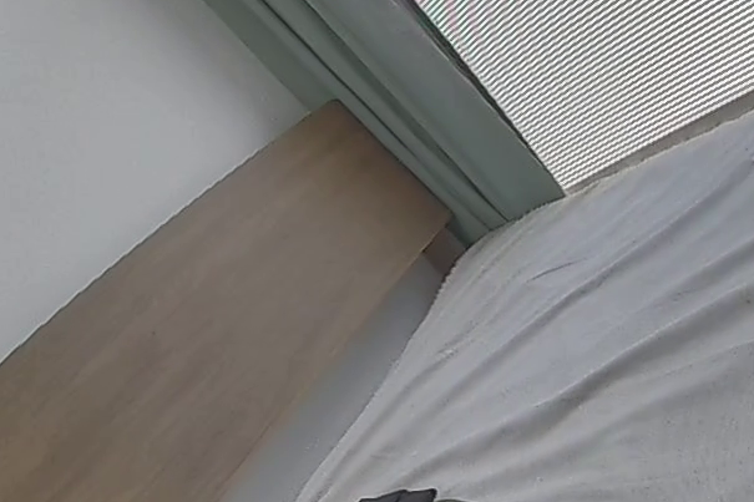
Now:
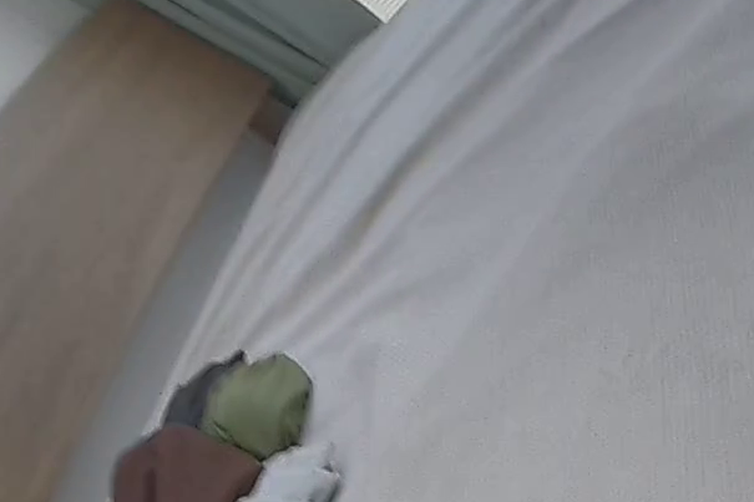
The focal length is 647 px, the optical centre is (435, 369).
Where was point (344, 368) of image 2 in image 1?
out of view
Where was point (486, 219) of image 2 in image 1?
[686, 462]
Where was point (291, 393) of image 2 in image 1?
out of view
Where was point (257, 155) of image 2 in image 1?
[426, 281]
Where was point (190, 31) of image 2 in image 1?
[390, 152]
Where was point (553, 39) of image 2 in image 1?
out of view
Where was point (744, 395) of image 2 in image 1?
out of view
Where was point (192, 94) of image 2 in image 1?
[382, 211]
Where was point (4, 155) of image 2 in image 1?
[214, 225]
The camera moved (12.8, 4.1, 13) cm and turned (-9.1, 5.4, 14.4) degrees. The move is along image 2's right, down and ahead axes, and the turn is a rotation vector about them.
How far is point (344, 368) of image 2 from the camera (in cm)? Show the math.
Match in image 1: out of view, so can't triangulate
Estimated depth ≈ 46.3 cm
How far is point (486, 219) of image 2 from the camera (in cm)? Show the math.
Match in image 1: (686, 462)
Lens distortion: too large to triangulate
Estimated depth ≈ 39.9 cm
